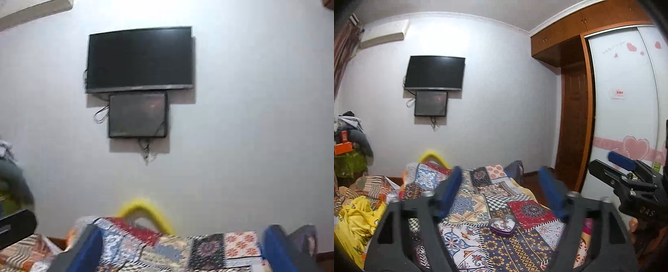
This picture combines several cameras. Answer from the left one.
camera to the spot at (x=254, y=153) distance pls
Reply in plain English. The spot at (x=254, y=153) lies at roughly 1.6 meters from the camera.
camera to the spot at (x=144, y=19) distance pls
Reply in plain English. The depth at the spot at (x=144, y=19) is 1.7 meters.
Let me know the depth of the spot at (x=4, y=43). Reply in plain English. The camera's distance to the spot at (x=4, y=43) comes out to 1.8 meters.
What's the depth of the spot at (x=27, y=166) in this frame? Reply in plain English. Looking through the camera, the spot at (x=27, y=166) is about 1.8 meters away.
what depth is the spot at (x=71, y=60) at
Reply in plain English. Measured from the camera, the spot at (x=71, y=60) is 1.7 meters away.
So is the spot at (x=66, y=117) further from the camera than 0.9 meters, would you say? yes
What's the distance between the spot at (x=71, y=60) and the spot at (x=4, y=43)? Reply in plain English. The straight-line distance between the spot at (x=71, y=60) and the spot at (x=4, y=43) is 0.8 meters.
